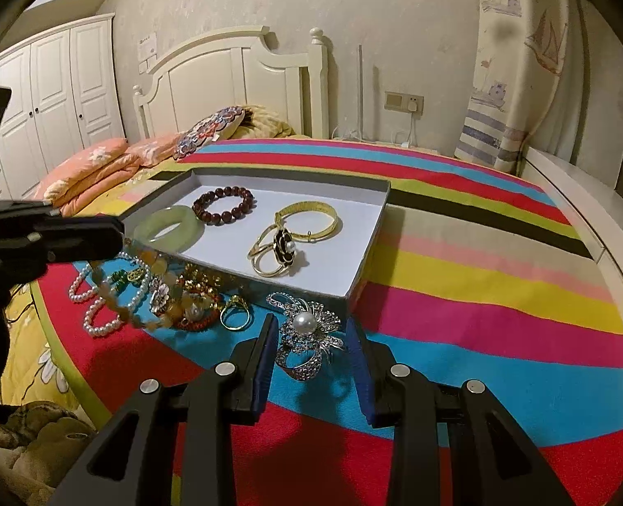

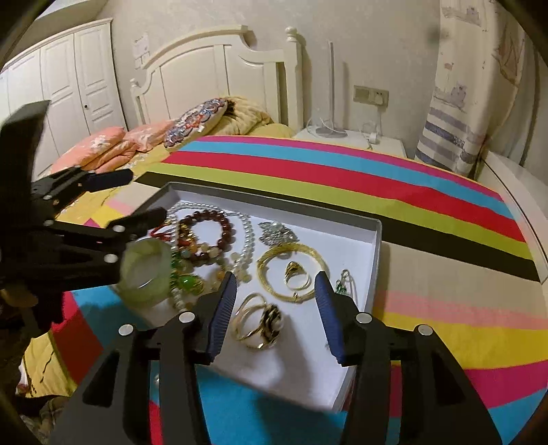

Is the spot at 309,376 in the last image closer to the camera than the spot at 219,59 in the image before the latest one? yes
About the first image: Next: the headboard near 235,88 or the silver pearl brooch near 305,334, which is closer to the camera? silver pearl brooch
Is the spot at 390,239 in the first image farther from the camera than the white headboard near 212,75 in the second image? no
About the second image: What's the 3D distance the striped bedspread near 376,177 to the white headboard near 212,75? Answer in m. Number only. 1.245
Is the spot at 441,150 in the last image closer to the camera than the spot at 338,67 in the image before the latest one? yes
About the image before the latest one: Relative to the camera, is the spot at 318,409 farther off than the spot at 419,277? no
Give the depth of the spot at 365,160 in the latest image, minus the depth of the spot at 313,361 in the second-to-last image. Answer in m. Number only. 0.251
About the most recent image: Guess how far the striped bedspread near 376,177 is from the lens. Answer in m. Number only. 0.315
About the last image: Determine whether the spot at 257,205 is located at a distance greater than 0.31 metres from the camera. no
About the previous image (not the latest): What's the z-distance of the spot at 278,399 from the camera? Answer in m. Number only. 0.121
